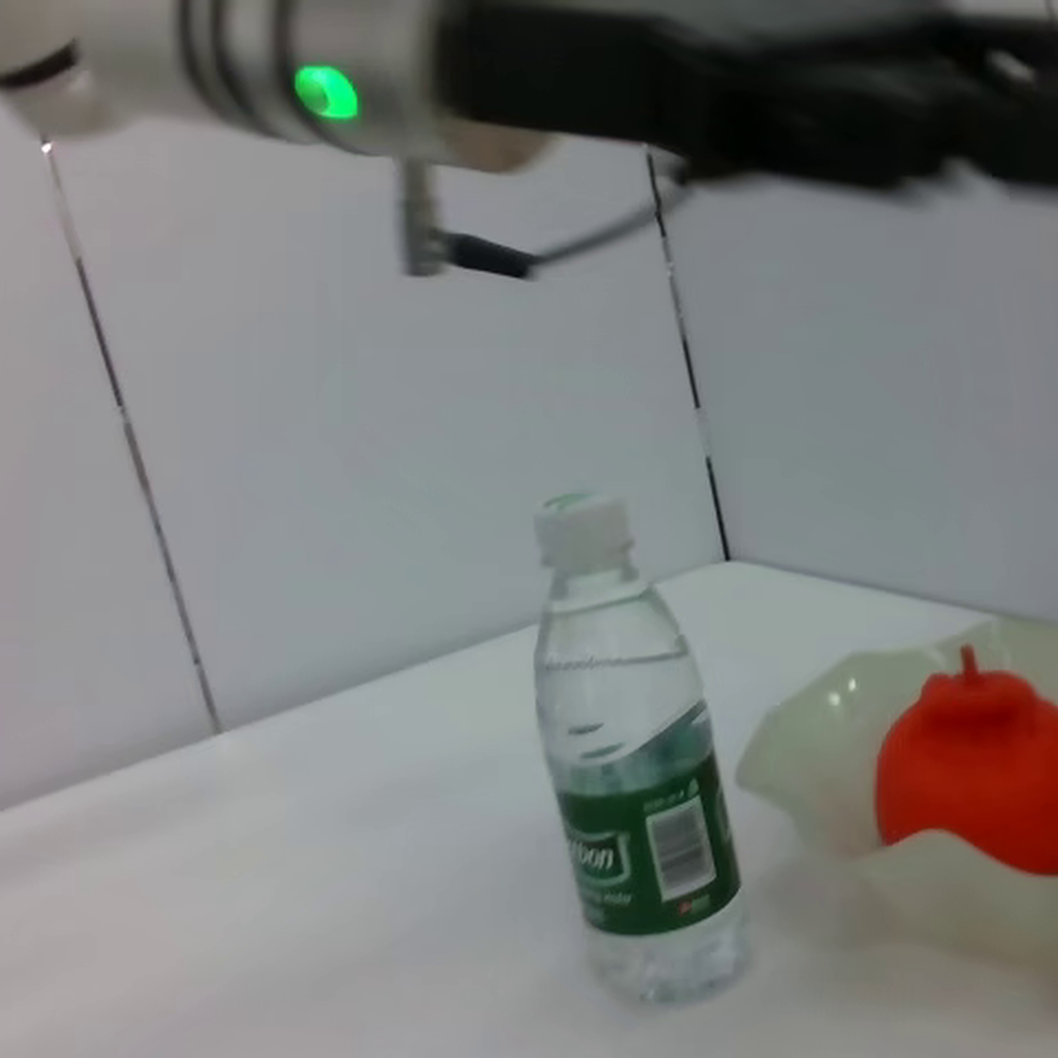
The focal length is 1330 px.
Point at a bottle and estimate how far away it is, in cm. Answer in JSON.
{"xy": [622, 710], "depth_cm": 44.7}
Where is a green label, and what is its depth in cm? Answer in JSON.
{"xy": [651, 849], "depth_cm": 45.3}
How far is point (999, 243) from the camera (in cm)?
70.5
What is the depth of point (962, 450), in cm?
78.0
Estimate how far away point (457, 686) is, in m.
0.882
